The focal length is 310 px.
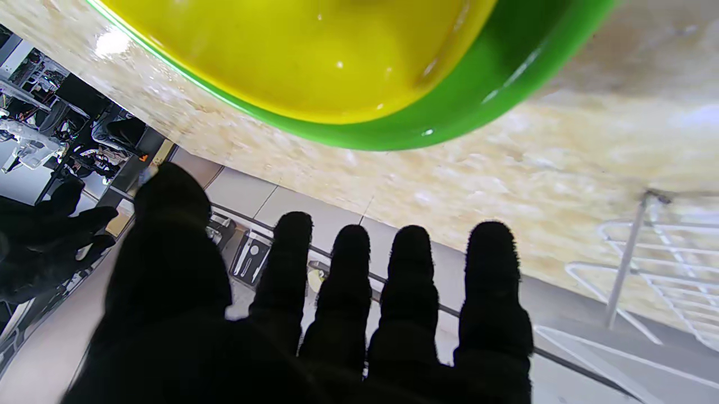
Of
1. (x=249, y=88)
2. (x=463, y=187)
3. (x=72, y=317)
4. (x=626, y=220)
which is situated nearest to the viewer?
(x=249, y=88)

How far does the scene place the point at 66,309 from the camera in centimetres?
78.0

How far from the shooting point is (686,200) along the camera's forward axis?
17.5 cm

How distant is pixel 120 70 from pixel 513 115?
573mm

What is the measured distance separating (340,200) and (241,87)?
432mm

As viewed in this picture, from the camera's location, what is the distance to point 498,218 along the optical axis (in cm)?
31.6

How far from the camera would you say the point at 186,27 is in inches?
4.98

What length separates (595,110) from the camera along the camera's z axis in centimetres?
15.1

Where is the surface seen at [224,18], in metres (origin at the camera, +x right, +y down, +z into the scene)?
(-0.048, -0.078, 0.125)

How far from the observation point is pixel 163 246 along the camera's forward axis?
2.57 inches

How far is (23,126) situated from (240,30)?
419.8cm

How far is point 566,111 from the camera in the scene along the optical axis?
160mm

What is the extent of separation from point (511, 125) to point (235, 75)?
160 mm

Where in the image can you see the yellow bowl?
[315, 50]

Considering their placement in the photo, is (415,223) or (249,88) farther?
(415,223)

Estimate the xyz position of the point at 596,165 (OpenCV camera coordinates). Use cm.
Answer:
(15.4, -2.7, 18.4)

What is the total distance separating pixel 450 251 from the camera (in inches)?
20.13

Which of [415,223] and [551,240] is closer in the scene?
[551,240]
